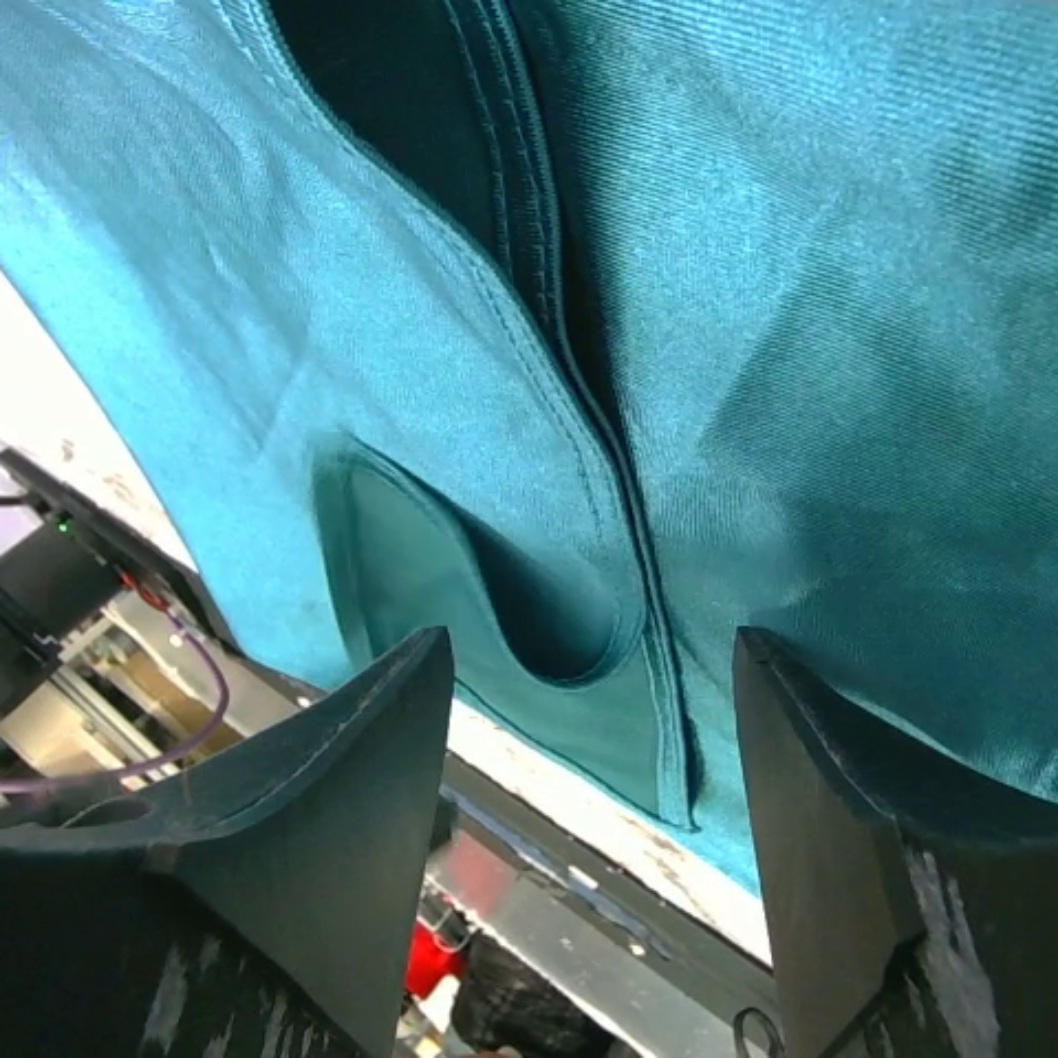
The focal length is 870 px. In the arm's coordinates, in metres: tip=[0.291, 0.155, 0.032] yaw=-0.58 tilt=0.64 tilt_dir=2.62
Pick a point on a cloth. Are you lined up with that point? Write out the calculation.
Cloth: at (880, 331)
Spot straight below the gripper: (635, 595)
Offset right in the image ~ 0.029 m
Offset up in the image ~ 0.074 m
Image right, in the arm's axes = (cos(yaw), sin(yaw)) = (cos(-0.58), sin(-0.58)) = (0.836, -0.548)
Image up, in the arm's axes = (-sin(yaw), cos(yaw)) = (0.548, 0.836)
Move = offset right * image right + offset up * image up = 0.029 * (0.836, -0.548) + 0.074 * (0.548, 0.836) = (0.065, 0.046) m
Goal = tip + move = (0.291, 0.155) + (0.065, 0.046) = (0.356, 0.201) m
Length of the move = sqrt(0.065**2 + 0.046**2) = 0.080 m
Lined up (within 0.02 m)? 0.080 >= 0.02, so no
